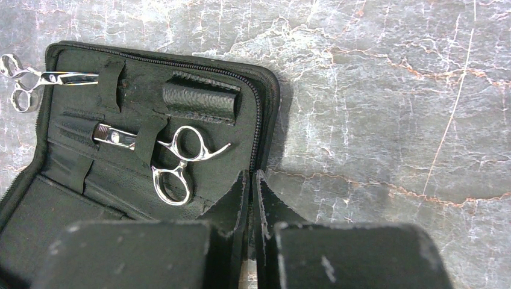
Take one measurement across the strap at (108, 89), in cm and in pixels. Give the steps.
Real size: about 3.8 cm
Opposite edges: (107, 108), (112, 58)
Size in the image = sqrt((112 - 107)^2 + (108 - 58)^2) = 50 px
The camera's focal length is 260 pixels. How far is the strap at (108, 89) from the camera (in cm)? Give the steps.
Depth = focal length * real size / size in the image = 260 * 3.8 / 50 = 19.8 cm
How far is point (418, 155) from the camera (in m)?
0.131
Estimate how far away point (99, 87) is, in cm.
20.0
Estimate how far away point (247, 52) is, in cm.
16.7
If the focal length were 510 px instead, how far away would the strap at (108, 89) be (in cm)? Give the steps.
Depth = focal length * real size / size in the image = 510 * 3.8 / 50 = 38.8 cm
